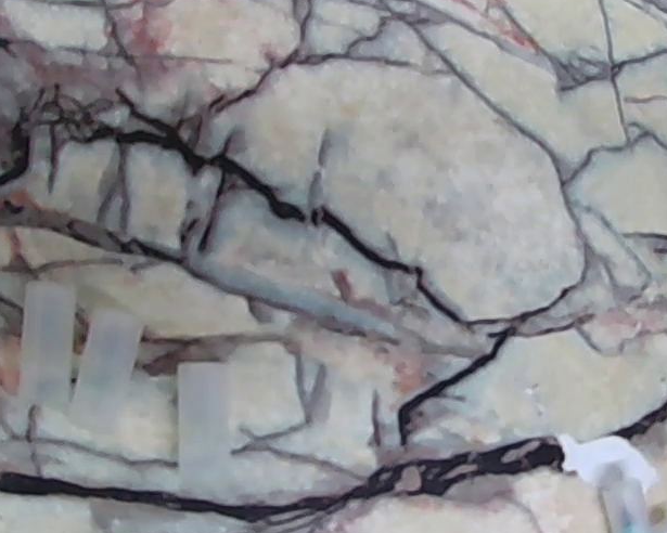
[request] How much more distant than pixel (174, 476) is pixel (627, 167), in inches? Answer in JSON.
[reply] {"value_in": 3.0}
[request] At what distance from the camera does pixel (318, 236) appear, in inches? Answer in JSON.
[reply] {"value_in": 9.3}
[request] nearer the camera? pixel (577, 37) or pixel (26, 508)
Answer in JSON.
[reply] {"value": "pixel (26, 508)"}
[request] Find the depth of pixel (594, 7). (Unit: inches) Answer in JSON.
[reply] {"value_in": 11.7}
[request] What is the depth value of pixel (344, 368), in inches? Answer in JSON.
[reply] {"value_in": 9.0}
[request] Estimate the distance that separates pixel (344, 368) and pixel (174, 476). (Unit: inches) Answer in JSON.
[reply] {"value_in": 2.5}
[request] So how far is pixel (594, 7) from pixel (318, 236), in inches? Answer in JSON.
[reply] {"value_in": 6.9}
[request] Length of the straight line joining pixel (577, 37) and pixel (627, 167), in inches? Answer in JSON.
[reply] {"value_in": 2.4}
